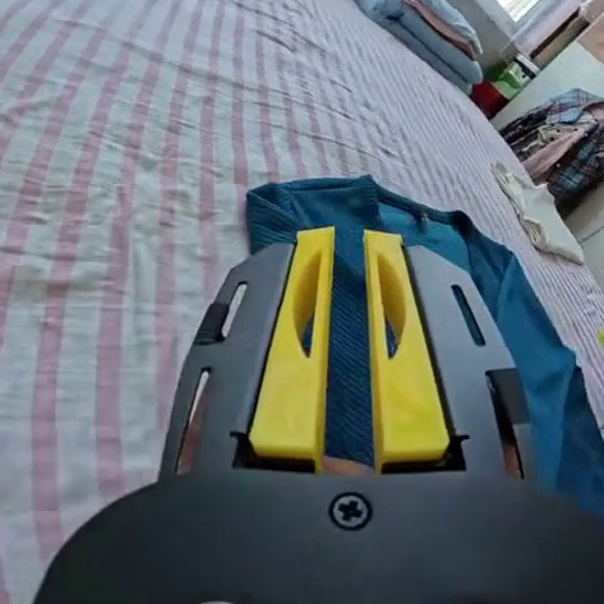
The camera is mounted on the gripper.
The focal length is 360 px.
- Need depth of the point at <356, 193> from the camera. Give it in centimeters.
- 49.3 centimeters
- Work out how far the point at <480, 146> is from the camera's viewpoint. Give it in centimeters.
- 115.8 centimeters
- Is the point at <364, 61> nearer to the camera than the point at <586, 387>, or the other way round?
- The point at <586, 387>
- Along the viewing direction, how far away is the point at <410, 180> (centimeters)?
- 65.3 centimeters
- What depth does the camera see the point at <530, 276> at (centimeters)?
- 78.0 centimeters
